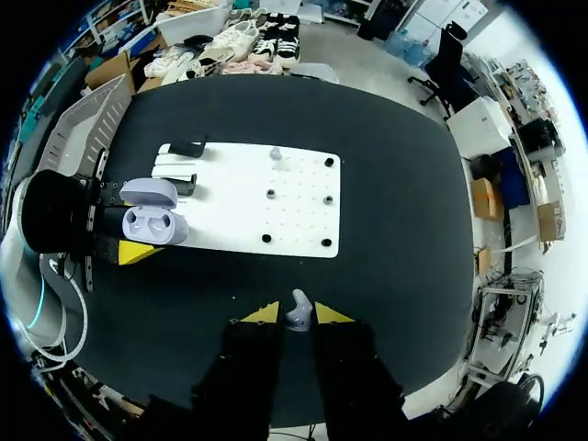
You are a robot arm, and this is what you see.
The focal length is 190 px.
What depth does the camera see the point at 254,296 at?
9.8 in

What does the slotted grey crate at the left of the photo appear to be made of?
Plastic

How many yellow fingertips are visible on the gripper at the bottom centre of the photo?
There are two yellow fingertips on that gripper.

What is the distance between the camera and the point at 384,355?
10.7 in

So how far away from us is the earbud case at pixel 154,221 in this picture?
4.1 in

Which of the point at 292,354 and the point at 429,285 is at the greater distance from the camera?
the point at 429,285

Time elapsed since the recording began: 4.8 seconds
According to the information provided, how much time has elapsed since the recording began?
The time elapsed since the recording began is 4.8 seconds.

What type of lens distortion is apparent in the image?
Curved, fisheye-style distortion

